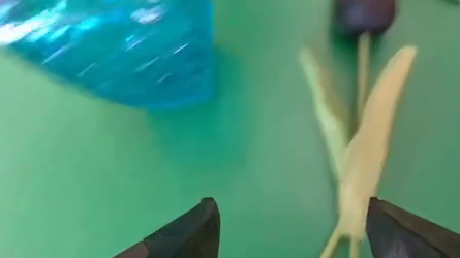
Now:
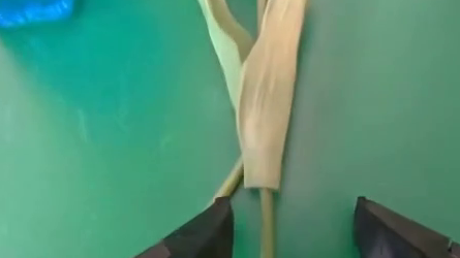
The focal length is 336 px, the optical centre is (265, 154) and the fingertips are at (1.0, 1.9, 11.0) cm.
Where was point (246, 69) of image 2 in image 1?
[349, 152]
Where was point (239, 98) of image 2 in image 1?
[344, 171]
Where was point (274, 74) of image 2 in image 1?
[369, 155]
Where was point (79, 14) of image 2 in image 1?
[215, 99]
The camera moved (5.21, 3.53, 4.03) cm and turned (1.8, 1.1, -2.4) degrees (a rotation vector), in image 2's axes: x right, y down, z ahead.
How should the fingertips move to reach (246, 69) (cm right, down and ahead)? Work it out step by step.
Match in image 1: (349, 152)
Lens distortion: small
Without the rotation = (349, 152) rotated by (-1.8, -1.1, 2.4) degrees = (342, 166)
Disparity in y = 166 − 69 = 97 px
Pixels from centre = 166 − 154 = 12 px
Depth = (focal length × move down − pixels from centre × move ahead) ÷ disparity = (336 × 3.53 − 12 × 4.03) ÷ 97 = (1186.08 − 48.36) ÷ 97 = 1137.72 ÷ 97 = 11.7 cm
Right of the camera = (x − centre x) × depth ÷ focal length = (246 − 265) × 11.7 ÷ 336 = -0.7 cm
Down from the camera = (y − centre y) × depth ÷ focal length = (69 − 154) × 11.7 ÷ 336 = -3.0 cm
From the fingertips = (right, down, depth) − fingertips = (-0.7, -3.0, 11.7) − (1.0, 1.9, 11.0) = (-1.7, -4.9, 0.7) cm
Between the fingers? no
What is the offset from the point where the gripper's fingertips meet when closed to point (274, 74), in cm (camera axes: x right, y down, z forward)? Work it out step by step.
Match in image 1: (369, 155)
Lens distortion: small
Without the rotation = (369, 155) rotated by (-1.8, -1.1, 2.4) degrees = (362, 170)
Disparity in y = 170 − 74 = 96 px
Pixels from centre = 170 − 154 = 16 px
Depth = (focal length × move down − pixels from centre × move ahead) ÷ disparity = (336 × 3.53 − 16 × 4.03) ÷ 96 = (1186.08 − 64.48) ÷ 96 = 1121.6 ÷ 96 = 11.7 cm
Right of the camera = (x − centre x) × depth ÷ focal length = (274 − 265) × 11.7 ÷ 336 = 0.3 cm
Down from the camera = (y − centre y) × depth ÷ focal length = (74 − 154) × 11.7 ÷ 336 = -2.8 cm
From the fingertips = (right, down, depth) − fingertips = (0.3, -2.8, 11.7) − (1.0, 1.9, 11.0) = (-0.7, -4.7, 0.7) cm
Between the fingers? no
